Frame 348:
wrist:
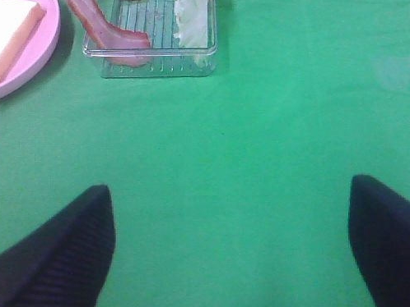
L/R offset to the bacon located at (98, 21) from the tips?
124 mm to the left
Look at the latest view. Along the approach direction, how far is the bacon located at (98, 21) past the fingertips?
330 mm
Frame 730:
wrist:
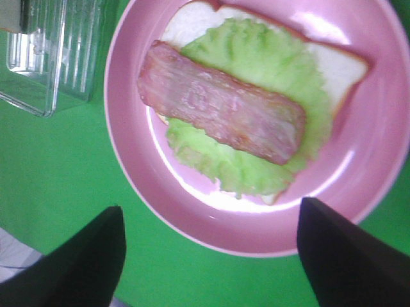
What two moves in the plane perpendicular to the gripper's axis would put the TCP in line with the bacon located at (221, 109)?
13 mm to the right, then 17 mm up
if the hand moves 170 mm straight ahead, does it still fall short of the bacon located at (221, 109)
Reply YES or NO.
NO
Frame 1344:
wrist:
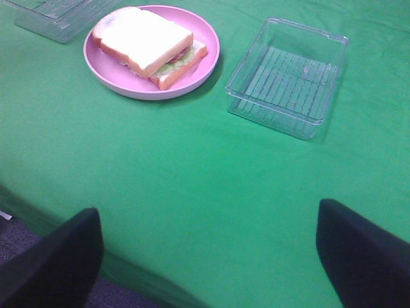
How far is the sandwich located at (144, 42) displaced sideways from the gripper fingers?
83 mm to the left
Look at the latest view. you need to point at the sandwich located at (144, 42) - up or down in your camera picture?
Up
